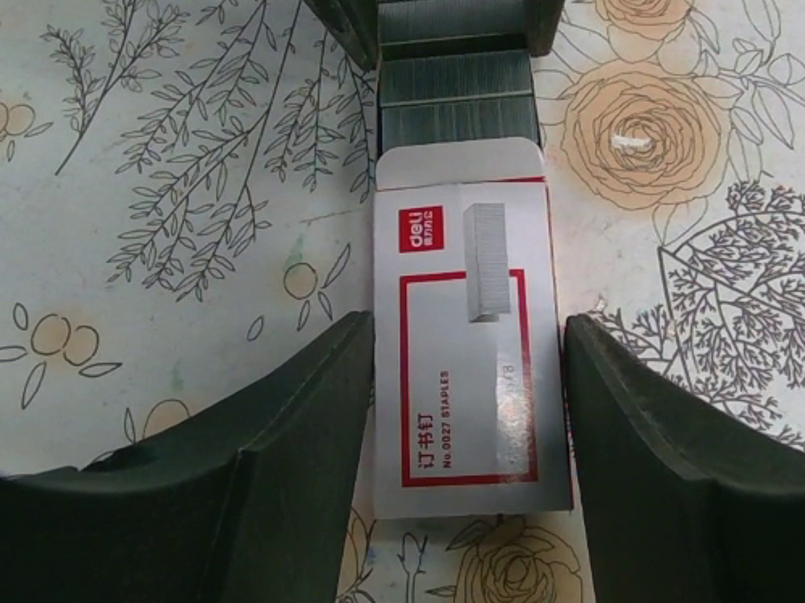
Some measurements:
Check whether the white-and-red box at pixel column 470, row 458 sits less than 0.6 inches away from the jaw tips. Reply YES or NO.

NO.

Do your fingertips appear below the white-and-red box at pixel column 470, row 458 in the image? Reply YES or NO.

NO.

